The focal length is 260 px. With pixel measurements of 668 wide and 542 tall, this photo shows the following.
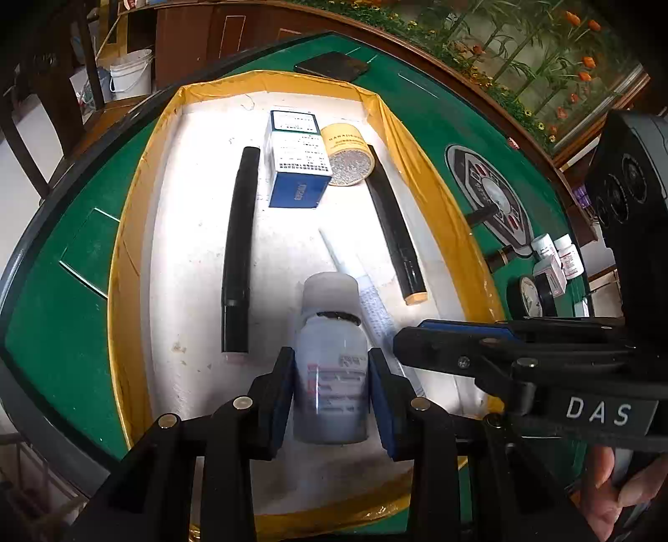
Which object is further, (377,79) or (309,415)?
(377,79)

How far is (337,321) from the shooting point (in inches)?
4.22

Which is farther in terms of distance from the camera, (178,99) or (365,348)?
(178,99)

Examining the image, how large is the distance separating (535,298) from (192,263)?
12.60 inches

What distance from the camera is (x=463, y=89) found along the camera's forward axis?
32.53 inches

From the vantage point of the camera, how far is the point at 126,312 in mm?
81

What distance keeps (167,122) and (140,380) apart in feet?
0.54

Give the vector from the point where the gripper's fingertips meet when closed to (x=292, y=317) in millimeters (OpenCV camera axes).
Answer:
(-20, -19, 5)

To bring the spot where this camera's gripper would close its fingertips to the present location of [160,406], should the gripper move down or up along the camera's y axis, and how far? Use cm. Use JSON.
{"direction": "down", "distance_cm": 2.2}

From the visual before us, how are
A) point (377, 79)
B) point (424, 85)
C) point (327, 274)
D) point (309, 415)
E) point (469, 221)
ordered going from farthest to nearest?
point (424, 85)
point (377, 79)
point (469, 221)
point (327, 274)
point (309, 415)

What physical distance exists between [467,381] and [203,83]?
0.30 metres

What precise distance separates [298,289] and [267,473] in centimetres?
10.1

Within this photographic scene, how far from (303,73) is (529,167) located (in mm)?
624

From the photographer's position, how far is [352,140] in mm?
151

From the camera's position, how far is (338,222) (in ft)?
0.55

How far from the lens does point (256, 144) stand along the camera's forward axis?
17.1 cm

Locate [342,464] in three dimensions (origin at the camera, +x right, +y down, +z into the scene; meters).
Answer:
(0.006, 0.093, 0.112)

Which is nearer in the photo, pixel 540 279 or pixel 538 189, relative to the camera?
pixel 540 279

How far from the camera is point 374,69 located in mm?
340

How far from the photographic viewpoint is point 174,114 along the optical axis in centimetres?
13.5

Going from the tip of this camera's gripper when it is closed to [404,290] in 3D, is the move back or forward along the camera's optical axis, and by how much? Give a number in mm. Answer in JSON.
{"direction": "forward", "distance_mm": 29}

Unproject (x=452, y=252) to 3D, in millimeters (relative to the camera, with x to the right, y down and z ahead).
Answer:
(81, -23, 155)

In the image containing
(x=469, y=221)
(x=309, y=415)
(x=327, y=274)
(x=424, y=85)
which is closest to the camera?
(x=309, y=415)

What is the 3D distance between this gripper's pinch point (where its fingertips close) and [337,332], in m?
0.03

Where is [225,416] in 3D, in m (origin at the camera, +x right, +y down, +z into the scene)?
(-0.033, 0.040, 0.069)

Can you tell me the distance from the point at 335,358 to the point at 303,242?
0.08m

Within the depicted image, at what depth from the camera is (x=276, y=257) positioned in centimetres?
14.5
